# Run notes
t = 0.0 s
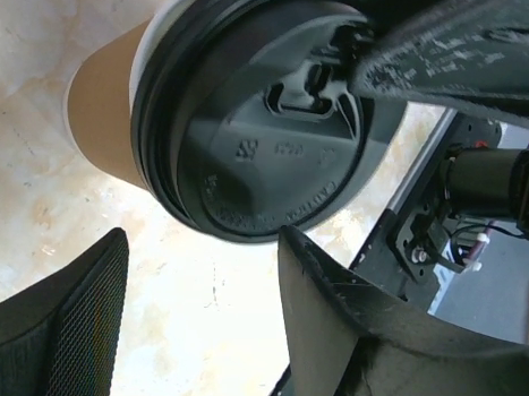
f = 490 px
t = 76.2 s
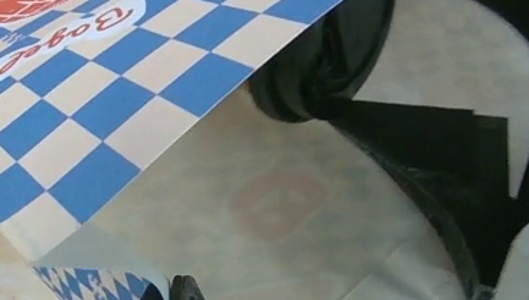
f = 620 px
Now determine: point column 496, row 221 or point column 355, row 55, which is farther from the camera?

point column 355, row 55

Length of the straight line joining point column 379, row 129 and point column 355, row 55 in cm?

3.4 cm

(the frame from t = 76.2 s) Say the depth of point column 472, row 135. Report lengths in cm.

28.0 cm

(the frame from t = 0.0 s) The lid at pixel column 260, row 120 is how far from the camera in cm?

13.3 cm

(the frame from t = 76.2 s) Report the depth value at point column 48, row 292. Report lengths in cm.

36.9 cm

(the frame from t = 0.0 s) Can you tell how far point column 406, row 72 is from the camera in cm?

13.6 cm

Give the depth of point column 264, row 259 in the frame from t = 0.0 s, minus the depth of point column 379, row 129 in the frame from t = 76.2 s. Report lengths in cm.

4.5 cm

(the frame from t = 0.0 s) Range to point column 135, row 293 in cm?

26.0 cm

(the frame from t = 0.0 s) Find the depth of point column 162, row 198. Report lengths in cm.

14.1 cm

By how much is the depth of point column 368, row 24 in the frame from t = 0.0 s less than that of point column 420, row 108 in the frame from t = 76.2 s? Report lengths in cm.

16.3 cm

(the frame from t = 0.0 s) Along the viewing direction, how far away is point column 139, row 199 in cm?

25.5 cm

